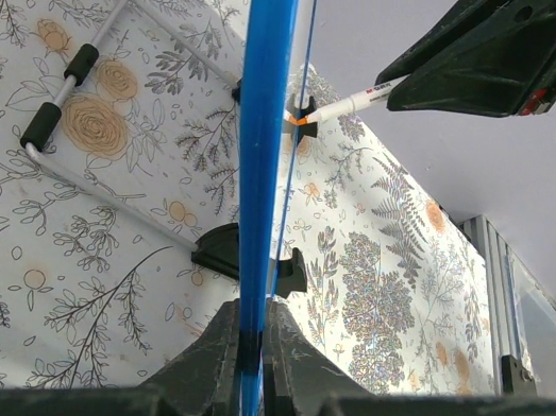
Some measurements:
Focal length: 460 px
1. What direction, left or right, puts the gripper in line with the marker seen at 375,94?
Compared with the jaws, the marker seen at 375,94 is off to the right.
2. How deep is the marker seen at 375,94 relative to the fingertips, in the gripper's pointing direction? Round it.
The approach-axis offset between the TCP and the marker seen at 375,94 is 7 in.
